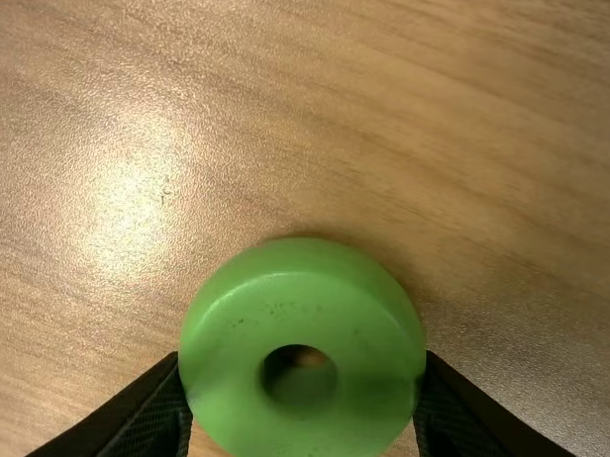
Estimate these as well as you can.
- depth to point (262,383) (cm): 8
- depth reading for point (240,69) (cm): 8
- dist point (262,383) to point (240,69) (cm): 7
- point (503,245) camera depth (cm): 9
